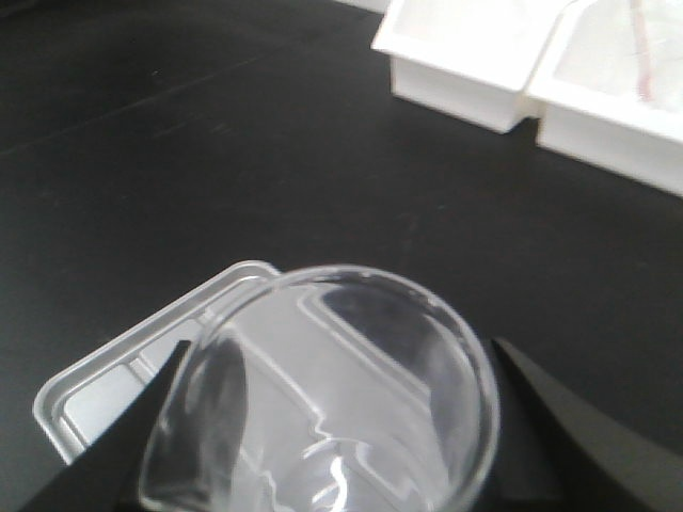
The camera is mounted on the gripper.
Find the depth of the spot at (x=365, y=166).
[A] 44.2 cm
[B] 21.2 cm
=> [A]
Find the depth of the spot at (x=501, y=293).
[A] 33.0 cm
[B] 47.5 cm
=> [A]
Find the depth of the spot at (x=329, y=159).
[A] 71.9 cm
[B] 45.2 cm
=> [B]
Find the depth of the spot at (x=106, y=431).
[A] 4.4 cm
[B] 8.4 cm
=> [B]
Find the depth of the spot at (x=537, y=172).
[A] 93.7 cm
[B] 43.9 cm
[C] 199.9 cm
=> [B]
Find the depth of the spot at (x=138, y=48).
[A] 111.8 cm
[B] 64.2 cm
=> [B]
